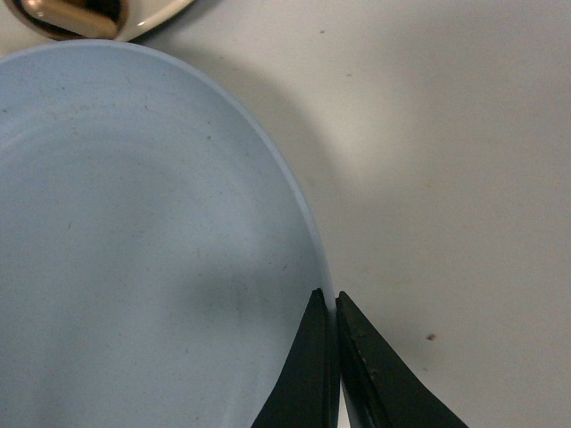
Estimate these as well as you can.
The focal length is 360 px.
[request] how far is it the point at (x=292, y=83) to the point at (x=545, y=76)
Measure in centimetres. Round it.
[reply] 10 cm
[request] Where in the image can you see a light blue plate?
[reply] (x=135, y=240)
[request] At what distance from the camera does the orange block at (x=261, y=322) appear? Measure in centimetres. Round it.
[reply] No orange block in view
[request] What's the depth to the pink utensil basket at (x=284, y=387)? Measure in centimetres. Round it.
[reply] Not visible
